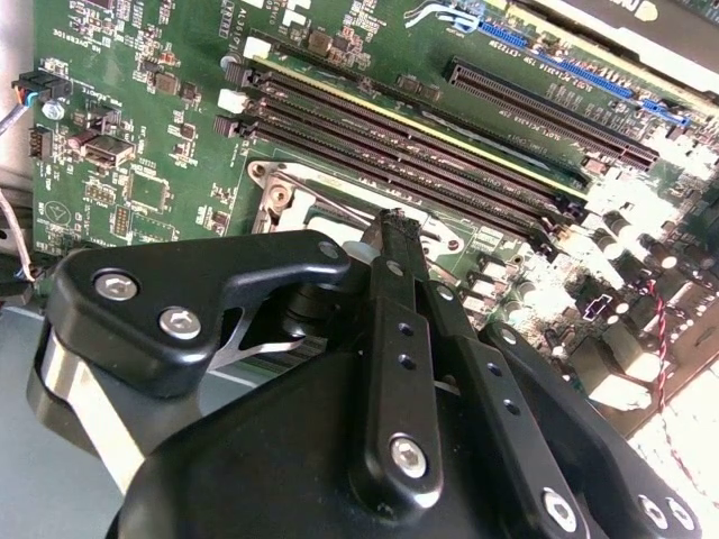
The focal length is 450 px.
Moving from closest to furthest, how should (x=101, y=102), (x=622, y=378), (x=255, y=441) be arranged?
(x=255, y=441) → (x=101, y=102) → (x=622, y=378)

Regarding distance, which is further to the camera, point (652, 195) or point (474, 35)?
point (652, 195)

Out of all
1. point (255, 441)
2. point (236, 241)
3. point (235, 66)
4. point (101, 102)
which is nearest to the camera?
point (255, 441)

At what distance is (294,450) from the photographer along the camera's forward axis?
0.065 metres

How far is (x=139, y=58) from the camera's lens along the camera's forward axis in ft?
0.567

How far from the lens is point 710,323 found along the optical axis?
0.196 m

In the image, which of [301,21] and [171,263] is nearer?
[171,263]

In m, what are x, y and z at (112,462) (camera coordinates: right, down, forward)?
(-0.037, 0.030, 0.067)

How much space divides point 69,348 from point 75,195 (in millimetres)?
166

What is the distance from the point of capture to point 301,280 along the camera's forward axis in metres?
0.104

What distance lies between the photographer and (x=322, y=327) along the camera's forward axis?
11.1 centimetres

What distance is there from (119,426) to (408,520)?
44 millimetres

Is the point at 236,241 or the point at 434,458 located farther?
the point at 236,241

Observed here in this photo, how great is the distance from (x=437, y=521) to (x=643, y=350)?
18.3 centimetres

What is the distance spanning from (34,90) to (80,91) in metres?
0.019

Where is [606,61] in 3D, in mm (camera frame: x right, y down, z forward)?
(59, -49, 104)

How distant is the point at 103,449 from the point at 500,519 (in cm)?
6.2

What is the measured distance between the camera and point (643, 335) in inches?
8.28

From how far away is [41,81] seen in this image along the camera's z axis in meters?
0.170

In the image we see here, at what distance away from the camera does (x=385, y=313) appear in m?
0.094

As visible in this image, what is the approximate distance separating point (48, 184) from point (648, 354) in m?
0.287

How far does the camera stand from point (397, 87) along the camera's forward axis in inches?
6.84

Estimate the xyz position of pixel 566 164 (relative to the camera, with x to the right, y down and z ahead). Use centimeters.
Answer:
(8.8, -4.3, 18.7)
